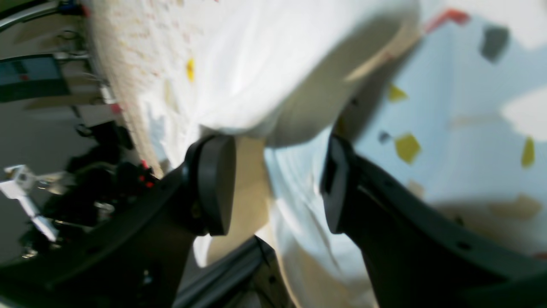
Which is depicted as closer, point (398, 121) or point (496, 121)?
point (496, 121)

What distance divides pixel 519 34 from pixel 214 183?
0.10 metres

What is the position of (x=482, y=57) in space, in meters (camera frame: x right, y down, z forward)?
(0.062, -0.029, 0.069)

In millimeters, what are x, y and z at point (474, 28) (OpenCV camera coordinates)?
(59, -37, 68)

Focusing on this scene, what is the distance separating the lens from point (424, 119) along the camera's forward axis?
87 millimetres

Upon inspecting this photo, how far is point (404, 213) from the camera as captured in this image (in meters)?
0.06

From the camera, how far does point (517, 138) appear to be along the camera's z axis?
6.9 cm

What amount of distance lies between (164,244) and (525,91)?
0.11 meters

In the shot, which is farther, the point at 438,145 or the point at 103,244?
the point at 438,145

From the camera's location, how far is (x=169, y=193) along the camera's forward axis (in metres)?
0.07

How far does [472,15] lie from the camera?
67 mm

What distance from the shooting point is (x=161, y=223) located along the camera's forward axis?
0.07 meters

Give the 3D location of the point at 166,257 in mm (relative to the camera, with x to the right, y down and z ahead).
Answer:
(-33, 32, 72)

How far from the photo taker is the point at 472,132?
0.08 meters

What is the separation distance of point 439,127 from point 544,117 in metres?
0.03

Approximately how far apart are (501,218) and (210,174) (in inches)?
4.00

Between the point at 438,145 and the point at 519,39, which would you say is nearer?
the point at 519,39

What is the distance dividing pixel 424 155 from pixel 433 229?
45 millimetres

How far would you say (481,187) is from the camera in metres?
0.08

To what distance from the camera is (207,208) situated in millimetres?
85

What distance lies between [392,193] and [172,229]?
0.07 m
